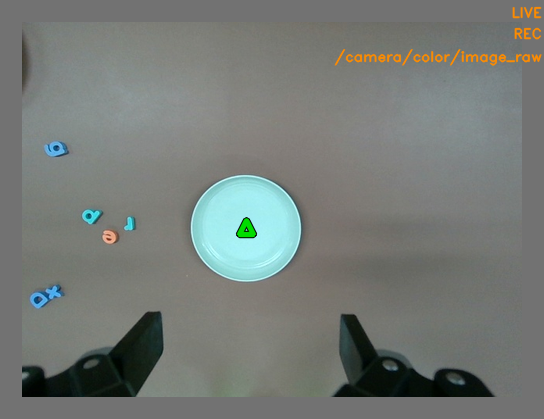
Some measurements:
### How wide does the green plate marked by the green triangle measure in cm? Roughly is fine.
20 centimetres.

